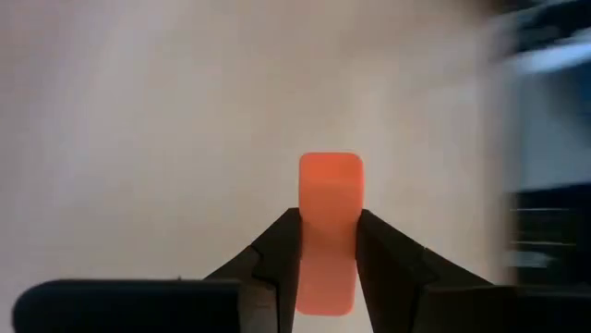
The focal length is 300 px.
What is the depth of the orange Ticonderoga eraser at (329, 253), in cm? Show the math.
Real span ≈ 5.6 cm
Endpoints: (328, 315), (331, 153)
Apparent span = √((331 - 328)² + (315 - 153)²) = 162 px
Distance = focal length · real span / apparent span = 300 · 5.6 / 162 = 10.4 cm
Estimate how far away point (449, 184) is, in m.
0.29
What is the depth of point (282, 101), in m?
0.20
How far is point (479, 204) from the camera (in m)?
0.32
